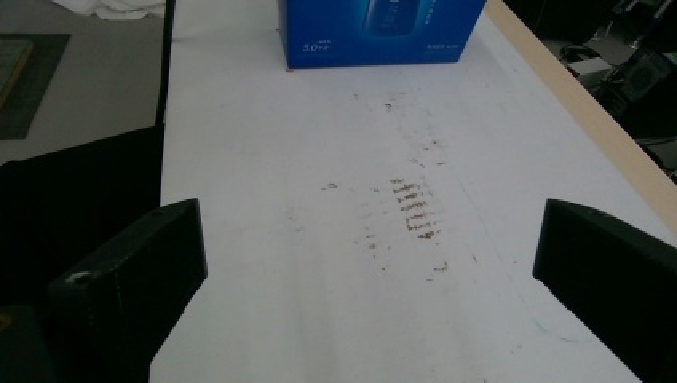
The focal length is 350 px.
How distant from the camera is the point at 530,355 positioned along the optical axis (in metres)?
0.276

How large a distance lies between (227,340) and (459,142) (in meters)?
0.317

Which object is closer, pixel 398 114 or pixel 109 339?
pixel 109 339

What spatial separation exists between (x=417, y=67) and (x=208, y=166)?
31.2cm

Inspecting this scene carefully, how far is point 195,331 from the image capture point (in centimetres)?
26.2

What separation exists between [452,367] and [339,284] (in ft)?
0.353

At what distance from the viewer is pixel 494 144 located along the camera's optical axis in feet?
1.347

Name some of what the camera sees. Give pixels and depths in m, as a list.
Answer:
- box (380, 27): 0.428 m

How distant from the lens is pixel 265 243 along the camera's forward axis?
1.012ft

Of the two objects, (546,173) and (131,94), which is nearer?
(546,173)

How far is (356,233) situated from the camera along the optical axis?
323mm

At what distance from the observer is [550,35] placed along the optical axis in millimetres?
1904

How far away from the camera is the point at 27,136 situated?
44.32 inches

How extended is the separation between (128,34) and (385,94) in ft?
5.034

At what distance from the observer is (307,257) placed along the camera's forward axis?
0.305 metres

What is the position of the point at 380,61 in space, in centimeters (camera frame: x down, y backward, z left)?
(-17.5, -47.0, -5.8)

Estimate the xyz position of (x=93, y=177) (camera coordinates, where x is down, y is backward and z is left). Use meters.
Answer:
(-0.017, -0.453, 0.322)
